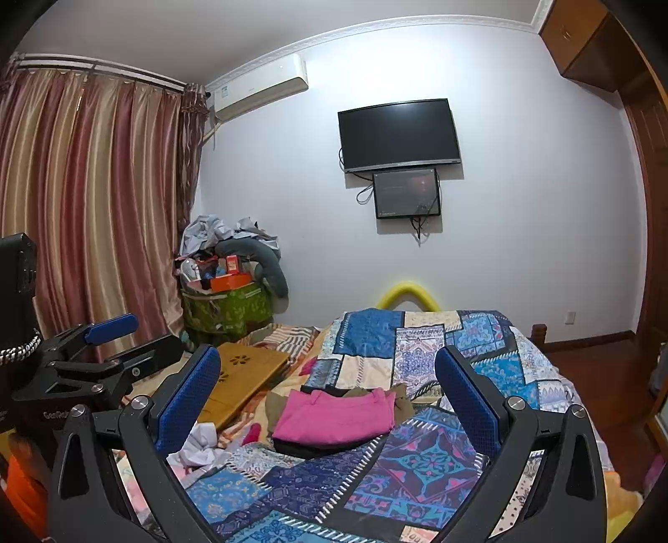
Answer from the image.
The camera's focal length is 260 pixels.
1. Which is the more faraway one, pixel column 338, row 343 or pixel column 300, row 59?
Pixel column 300, row 59
2. Which is the more faraway one, pixel column 386, row 153 or pixel column 264, row 413?
Pixel column 386, row 153
3. Which is the more faraway one, pixel column 132, row 226 or pixel column 197, row 333?
Pixel column 197, row 333
